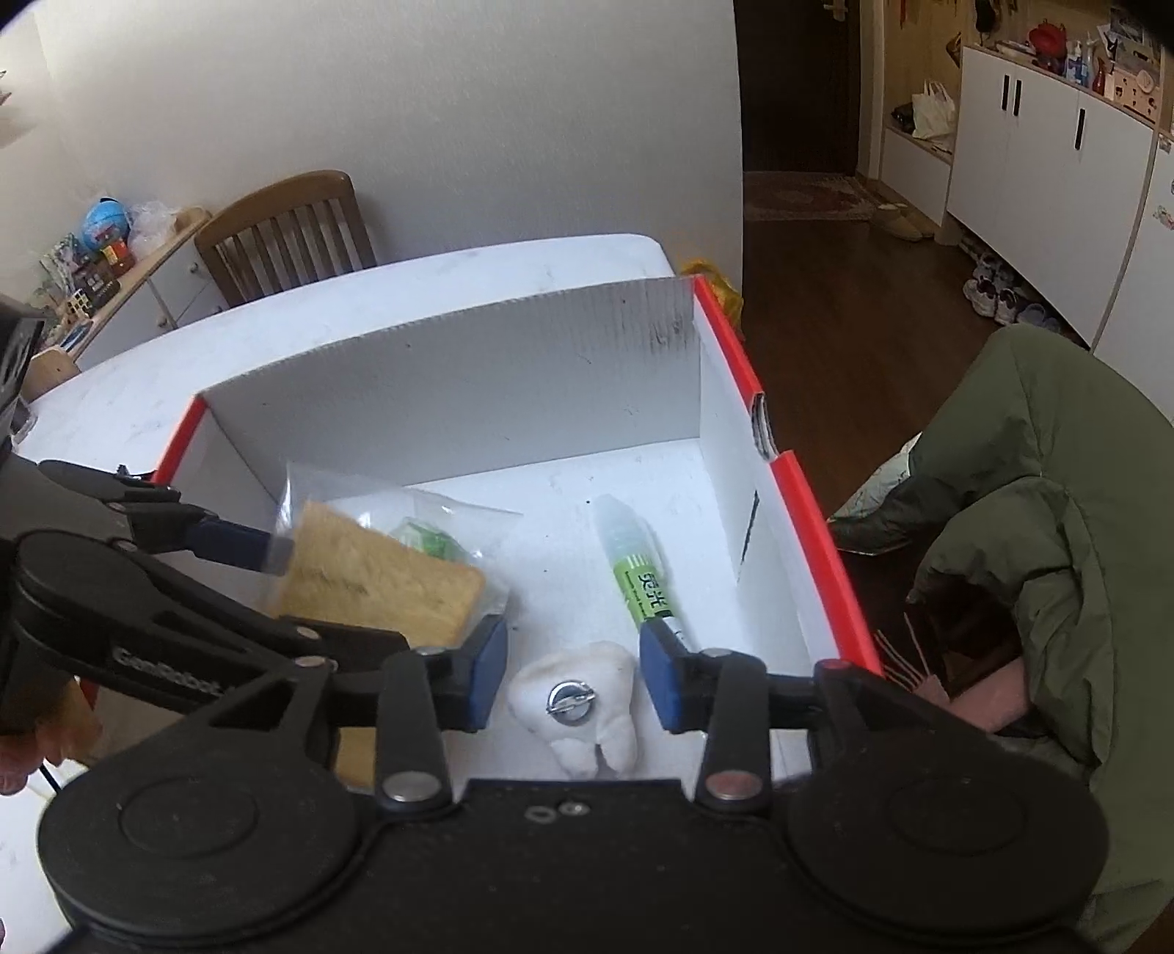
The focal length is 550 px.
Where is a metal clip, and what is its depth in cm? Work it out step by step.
Pixel: (588, 705)
Edge pixels: (548, 696), (593, 709)
Size in pixels = √((593 - 548)² + (709 - 696)²) = 47 px
Real size ≈ 1.8 cm
Distance = focal length · real size / size in pixels = 550 · 1.8 / 47 = 21.1 cm
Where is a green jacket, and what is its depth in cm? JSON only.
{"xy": [1043, 514], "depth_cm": 30.1}
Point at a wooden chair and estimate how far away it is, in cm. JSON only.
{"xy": [294, 228], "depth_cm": 107.2}
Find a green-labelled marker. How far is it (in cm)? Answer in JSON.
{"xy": [639, 573], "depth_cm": 24.9}
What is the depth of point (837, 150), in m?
2.27
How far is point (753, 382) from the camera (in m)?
0.19
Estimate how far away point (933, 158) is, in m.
1.70
